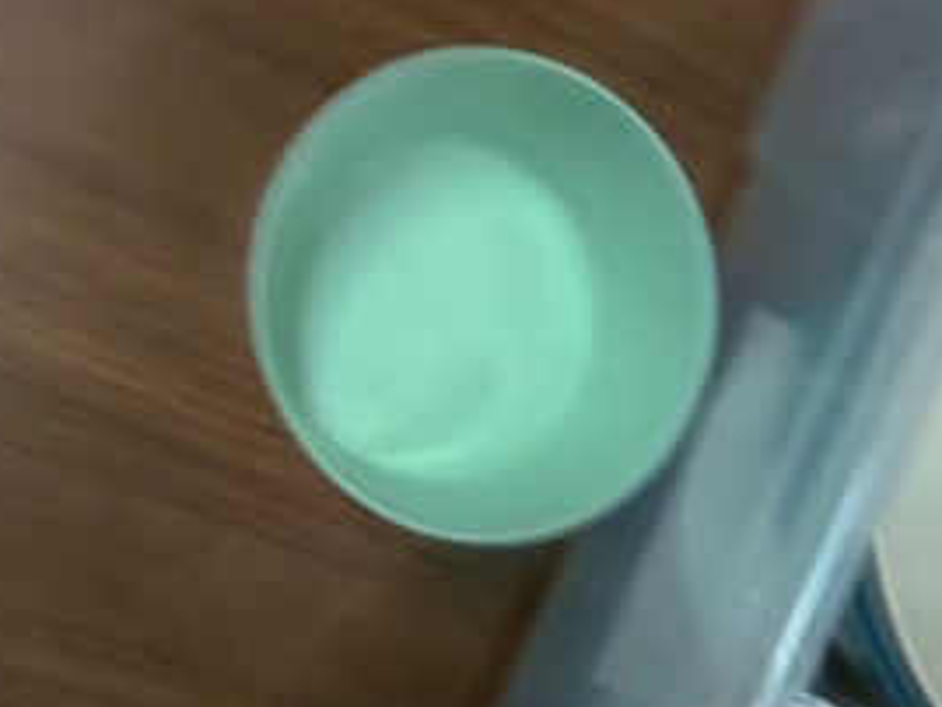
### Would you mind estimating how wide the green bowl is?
12.0 cm.

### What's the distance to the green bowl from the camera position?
32.3 cm.

